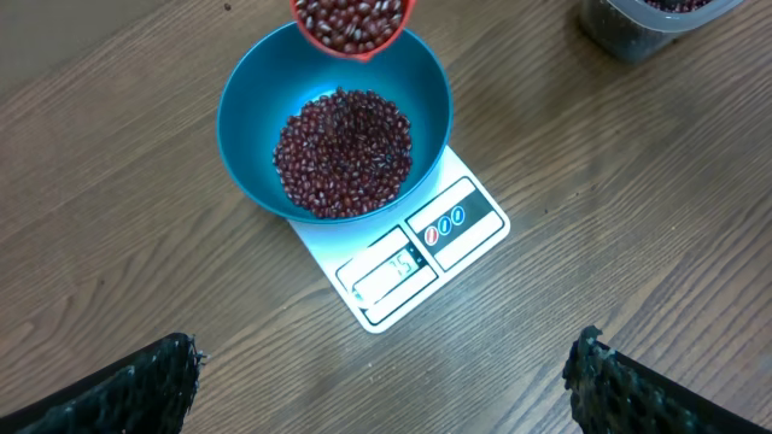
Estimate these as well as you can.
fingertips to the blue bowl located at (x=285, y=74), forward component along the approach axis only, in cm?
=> 27.2 cm
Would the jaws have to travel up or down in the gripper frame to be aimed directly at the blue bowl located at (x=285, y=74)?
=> up
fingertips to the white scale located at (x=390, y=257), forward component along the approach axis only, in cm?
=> 21.0 cm
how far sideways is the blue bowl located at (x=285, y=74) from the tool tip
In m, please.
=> 0.085 m to the left
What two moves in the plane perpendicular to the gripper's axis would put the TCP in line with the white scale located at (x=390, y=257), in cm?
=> 0.2 cm to the right and 10.2 cm down
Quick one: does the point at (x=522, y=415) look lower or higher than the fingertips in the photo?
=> lower
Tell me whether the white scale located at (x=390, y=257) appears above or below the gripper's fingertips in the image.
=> above
